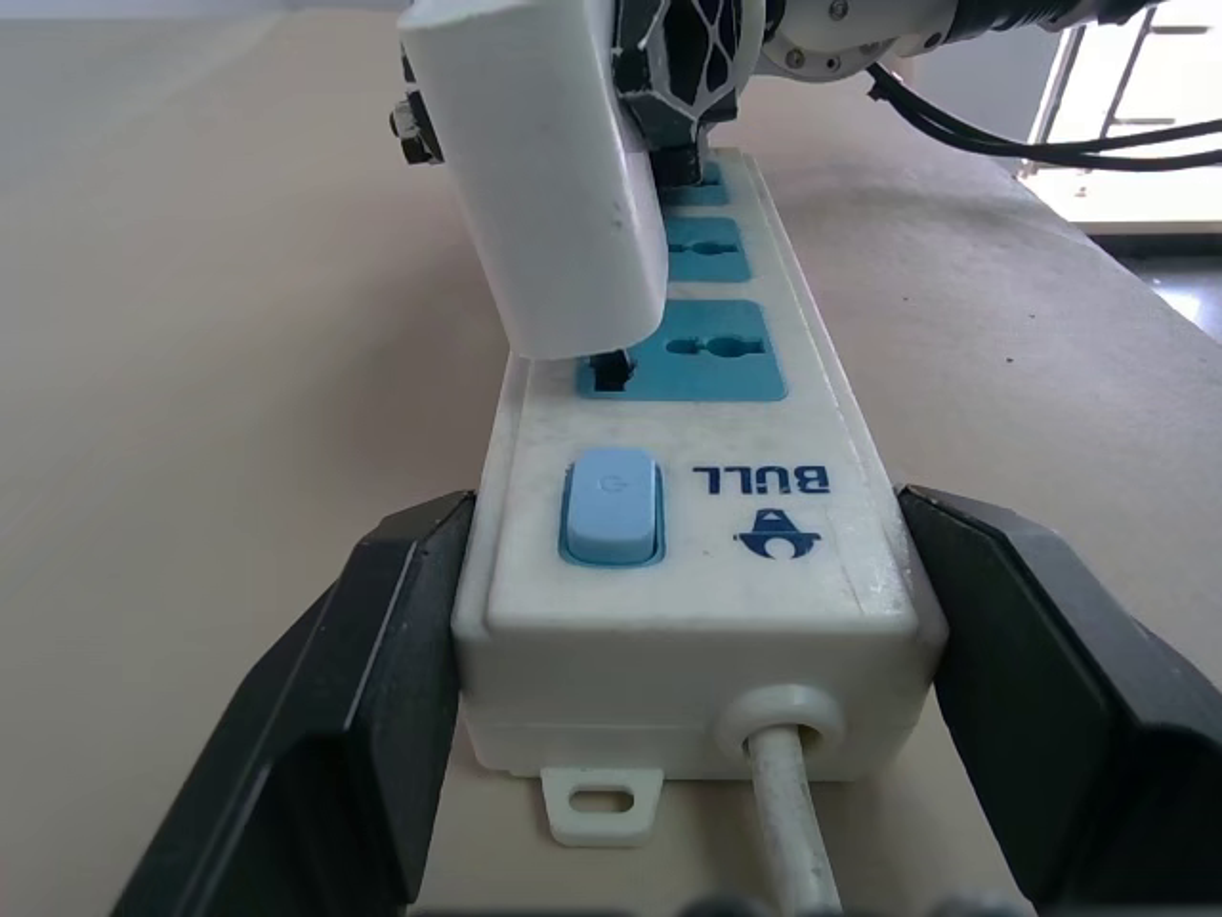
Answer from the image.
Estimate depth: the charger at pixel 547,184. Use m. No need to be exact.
0.09 m
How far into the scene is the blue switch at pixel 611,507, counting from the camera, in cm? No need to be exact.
9 cm
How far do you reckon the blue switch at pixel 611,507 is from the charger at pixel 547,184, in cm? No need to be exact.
4 cm
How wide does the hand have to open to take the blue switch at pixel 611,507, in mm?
12 mm
